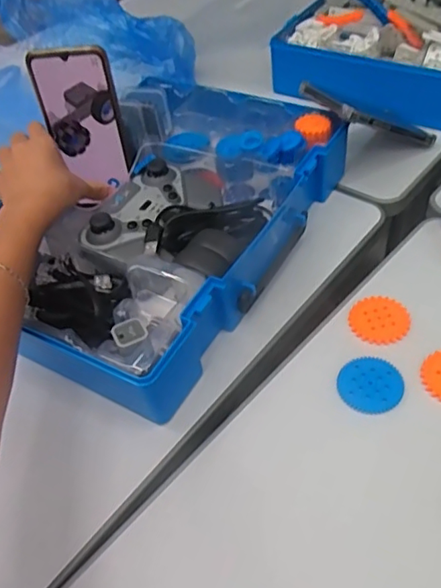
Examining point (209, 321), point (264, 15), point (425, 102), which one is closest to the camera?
point (209, 321)

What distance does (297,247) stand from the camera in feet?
1.73

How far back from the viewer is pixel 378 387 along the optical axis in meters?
0.41

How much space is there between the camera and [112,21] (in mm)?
761

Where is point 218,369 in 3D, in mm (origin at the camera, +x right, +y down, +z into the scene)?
(-2, 64, 449)

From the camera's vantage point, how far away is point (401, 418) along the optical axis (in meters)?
0.40

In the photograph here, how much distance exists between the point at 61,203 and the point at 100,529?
0.27 metres

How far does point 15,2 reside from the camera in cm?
81.4

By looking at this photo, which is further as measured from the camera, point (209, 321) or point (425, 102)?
point (425, 102)

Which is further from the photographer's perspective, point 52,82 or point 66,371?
point 52,82

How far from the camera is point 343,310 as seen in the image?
47.4 centimetres

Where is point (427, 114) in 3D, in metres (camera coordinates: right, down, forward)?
(0.245, -0.210, 0.646)

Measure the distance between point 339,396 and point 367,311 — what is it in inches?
3.51

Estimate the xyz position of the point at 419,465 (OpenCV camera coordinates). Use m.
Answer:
(0.142, 0.123, 0.371)

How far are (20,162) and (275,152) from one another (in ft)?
0.79

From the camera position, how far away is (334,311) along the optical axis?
477 mm

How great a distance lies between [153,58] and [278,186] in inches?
11.02

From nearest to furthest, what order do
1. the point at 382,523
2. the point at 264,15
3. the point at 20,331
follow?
1. the point at 382,523
2. the point at 20,331
3. the point at 264,15

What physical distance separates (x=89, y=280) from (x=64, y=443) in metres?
0.14

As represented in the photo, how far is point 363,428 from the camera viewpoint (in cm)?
39.7

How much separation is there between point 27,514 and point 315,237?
35.5 centimetres

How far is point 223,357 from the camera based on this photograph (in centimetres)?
45.8
